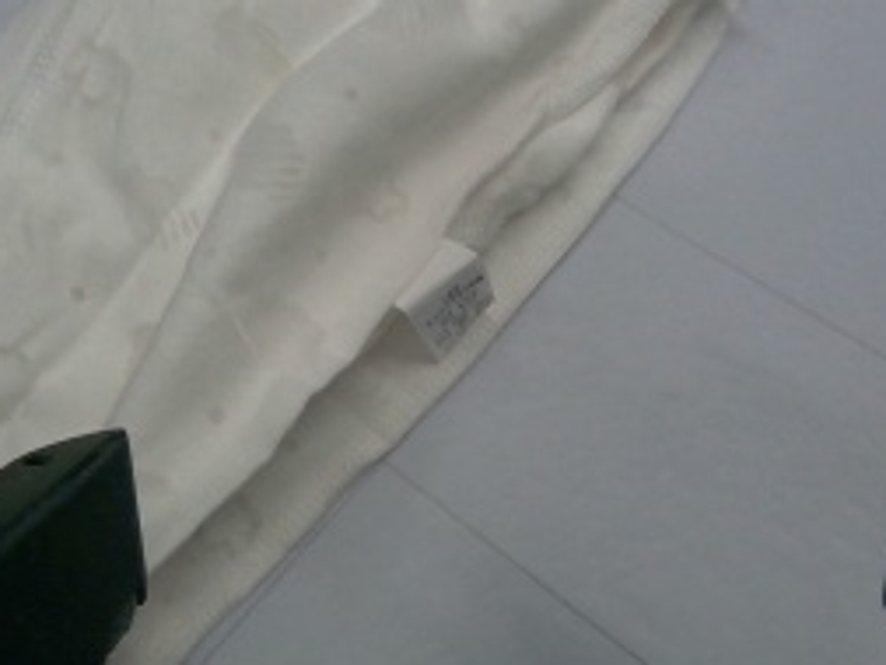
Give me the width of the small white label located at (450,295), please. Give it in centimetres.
Maybe 2.0 centimetres.
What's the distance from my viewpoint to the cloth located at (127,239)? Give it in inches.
6.0 inches from the camera.
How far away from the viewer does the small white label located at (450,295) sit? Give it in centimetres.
About 16.1 centimetres.
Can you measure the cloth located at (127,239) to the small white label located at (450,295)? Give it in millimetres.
My estimate is 66 millimetres.
